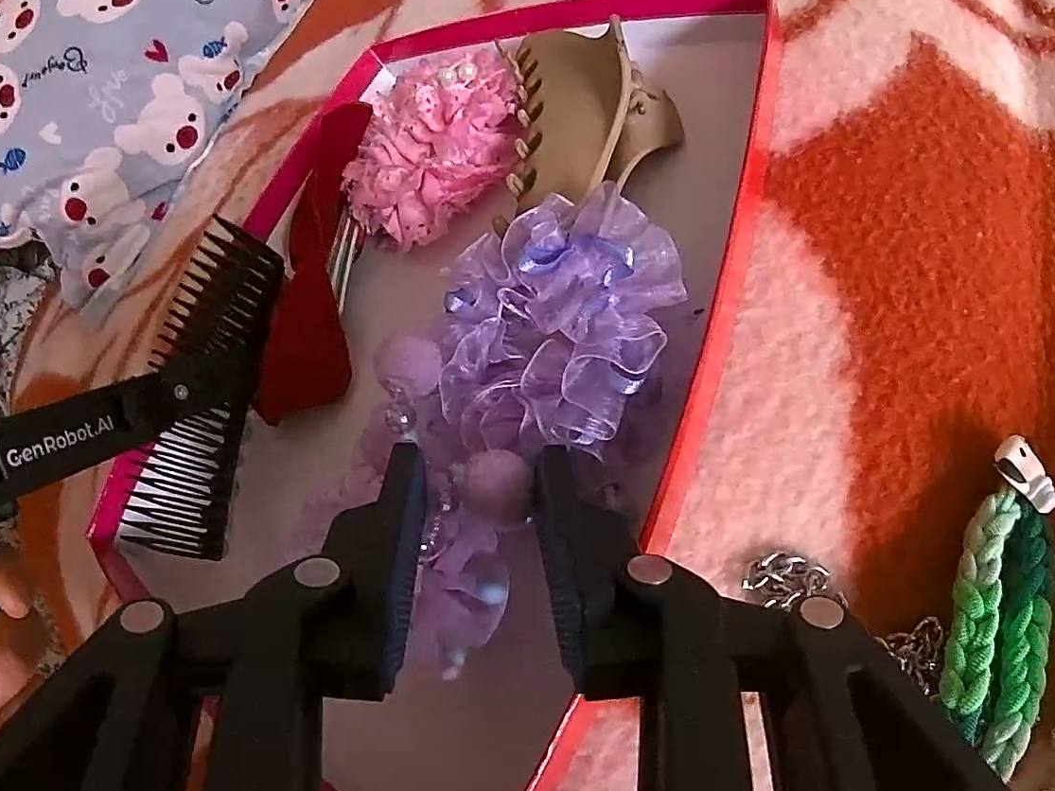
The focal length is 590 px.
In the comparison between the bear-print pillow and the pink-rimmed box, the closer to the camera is the pink-rimmed box.
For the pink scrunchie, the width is 83 millimeters.
